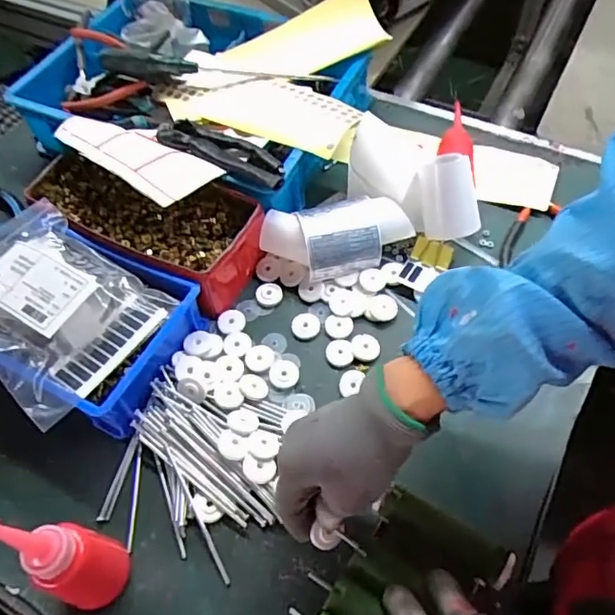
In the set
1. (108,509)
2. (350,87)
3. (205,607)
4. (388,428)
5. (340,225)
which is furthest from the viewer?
(350,87)

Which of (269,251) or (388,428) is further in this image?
(269,251)

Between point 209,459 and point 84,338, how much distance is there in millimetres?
150

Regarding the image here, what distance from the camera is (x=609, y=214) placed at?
30.2 centimetres

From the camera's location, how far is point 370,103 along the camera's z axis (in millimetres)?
723

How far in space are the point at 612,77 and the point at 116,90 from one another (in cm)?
67.1

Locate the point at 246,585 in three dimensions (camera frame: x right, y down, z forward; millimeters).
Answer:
(-47, 213, 412)

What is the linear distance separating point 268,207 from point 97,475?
30.0 cm

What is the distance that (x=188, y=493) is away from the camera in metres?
0.444

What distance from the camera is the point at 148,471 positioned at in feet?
1.529

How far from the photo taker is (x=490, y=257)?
57.3cm

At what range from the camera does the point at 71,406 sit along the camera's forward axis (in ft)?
1.428

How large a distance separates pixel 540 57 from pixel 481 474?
2.212ft

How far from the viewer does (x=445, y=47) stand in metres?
0.857

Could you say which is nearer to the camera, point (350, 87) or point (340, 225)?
point (340, 225)

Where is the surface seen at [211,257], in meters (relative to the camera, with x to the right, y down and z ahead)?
(-0.096, -0.050, 0.538)

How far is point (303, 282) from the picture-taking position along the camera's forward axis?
55.9 centimetres

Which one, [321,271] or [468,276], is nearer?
[468,276]

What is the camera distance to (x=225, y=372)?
1.652 feet

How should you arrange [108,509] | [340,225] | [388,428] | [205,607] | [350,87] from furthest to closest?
1. [350,87]
2. [340,225]
3. [108,509]
4. [205,607]
5. [388,428]

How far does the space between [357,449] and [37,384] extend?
0.923ft

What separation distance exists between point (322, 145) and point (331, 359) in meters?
0.222

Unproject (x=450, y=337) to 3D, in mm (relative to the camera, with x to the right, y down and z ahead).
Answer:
(87, 19, 329)
